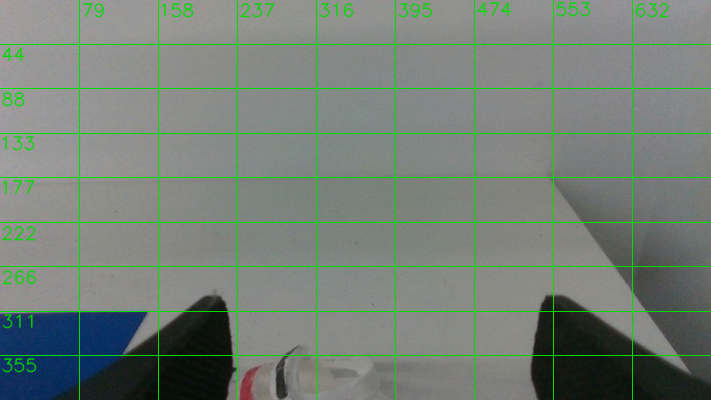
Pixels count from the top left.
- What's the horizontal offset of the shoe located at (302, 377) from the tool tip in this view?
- Looks like 3.4cm left.
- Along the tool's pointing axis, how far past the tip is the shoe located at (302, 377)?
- Approximately 12.1cm.
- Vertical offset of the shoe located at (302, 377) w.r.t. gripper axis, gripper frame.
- Offset is 11.1cm down.
